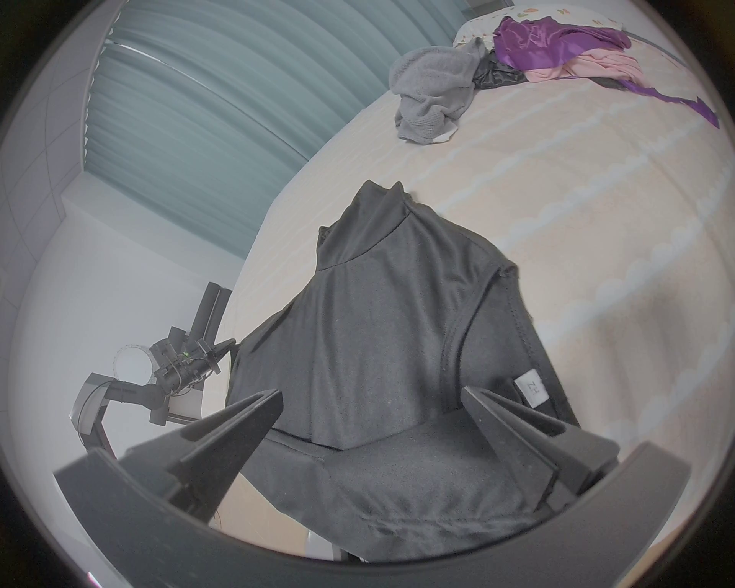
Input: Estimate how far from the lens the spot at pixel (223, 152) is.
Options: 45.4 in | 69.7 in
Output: 45.4 in
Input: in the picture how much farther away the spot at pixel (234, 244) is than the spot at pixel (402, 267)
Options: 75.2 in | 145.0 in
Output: 75.2 in
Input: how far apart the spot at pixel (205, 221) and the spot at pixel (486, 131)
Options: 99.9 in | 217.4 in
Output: 99.9 in
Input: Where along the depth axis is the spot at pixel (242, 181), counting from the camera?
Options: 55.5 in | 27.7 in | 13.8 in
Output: 55.5 in
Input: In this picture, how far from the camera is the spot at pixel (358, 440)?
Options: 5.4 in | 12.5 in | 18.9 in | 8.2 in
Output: 5.4 in
